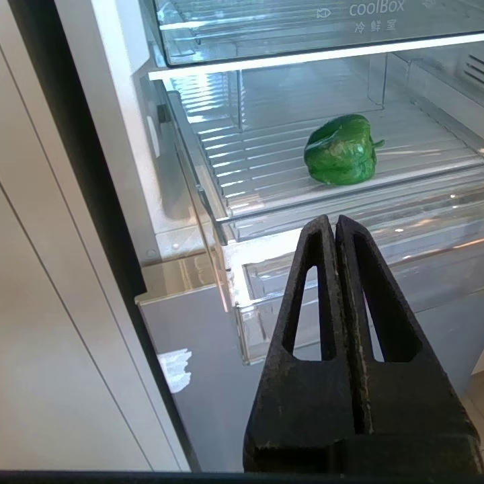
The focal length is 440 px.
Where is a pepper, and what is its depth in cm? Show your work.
Position in the image: (341, 146)
Opposite edges: (332, 184), (354, 114)
Apparent span = sqrt((354 - 332)^2 + (184 - 114)^2) = 73 px
True span ≈ 8.5 cm
Depth = focal length * true span / apparent span = 440 * 8.5 / 73 = 51.2 cm
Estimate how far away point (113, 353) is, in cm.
65.5
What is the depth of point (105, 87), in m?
0.405
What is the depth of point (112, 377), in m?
0.686
